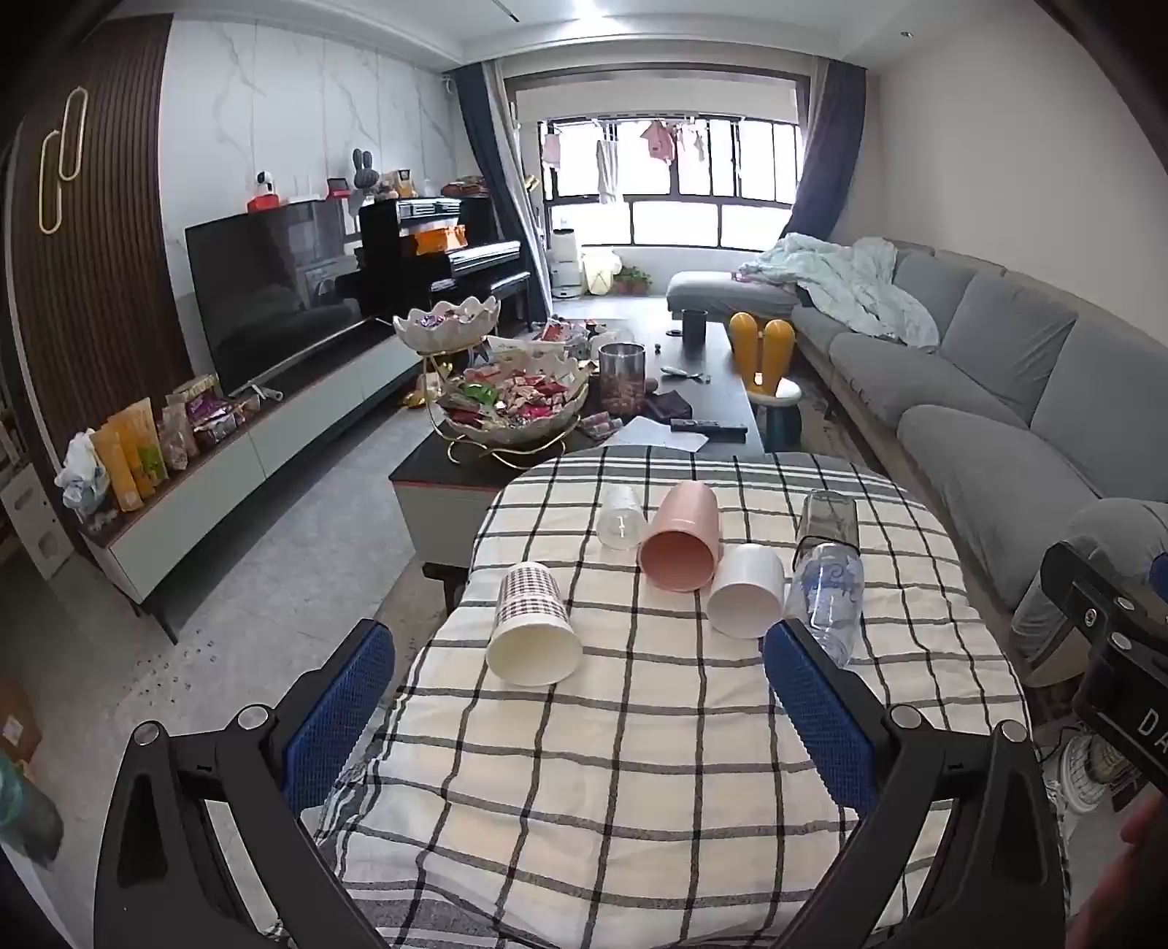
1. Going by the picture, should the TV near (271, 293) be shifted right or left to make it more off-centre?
left
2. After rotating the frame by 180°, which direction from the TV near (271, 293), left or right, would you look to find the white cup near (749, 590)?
left
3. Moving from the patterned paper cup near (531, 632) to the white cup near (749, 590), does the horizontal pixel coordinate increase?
yes
